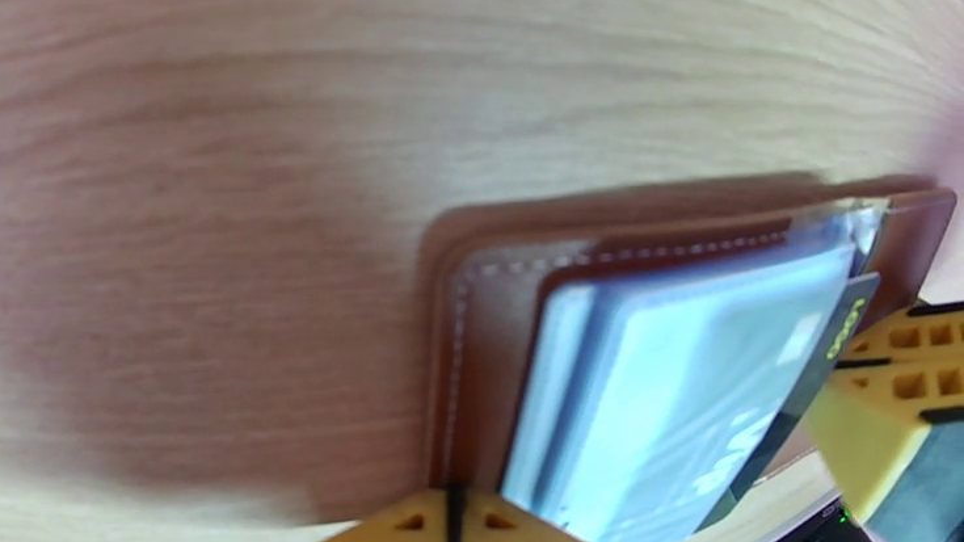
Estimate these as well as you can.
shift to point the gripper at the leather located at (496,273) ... right: 0.4 centimetres / up: 5.0 centimetres
